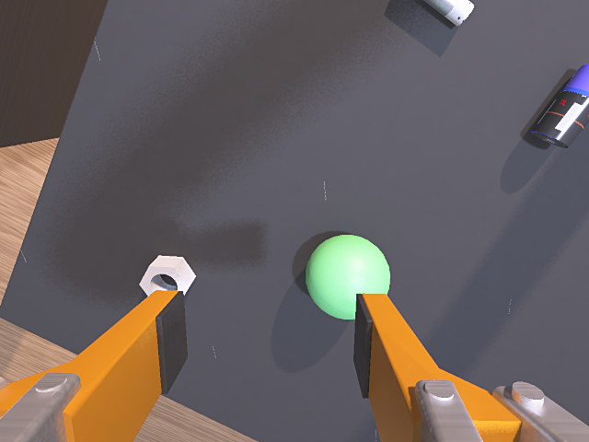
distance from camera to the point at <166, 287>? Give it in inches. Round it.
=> The point at <166, 287> sits about 13 in away.
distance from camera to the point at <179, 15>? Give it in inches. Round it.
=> The point at <179, 15> sits about 10 in away.
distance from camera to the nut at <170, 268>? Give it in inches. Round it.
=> The nut at <170, 268> sits about 12 in away.
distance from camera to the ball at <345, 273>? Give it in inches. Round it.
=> The ball at <345, 273> sits about 9 in away.
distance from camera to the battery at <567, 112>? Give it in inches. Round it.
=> The battery at <567, 112> sits about 9 in away.
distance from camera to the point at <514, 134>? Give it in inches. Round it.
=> The point at <514, 134> sits about 10 in away.
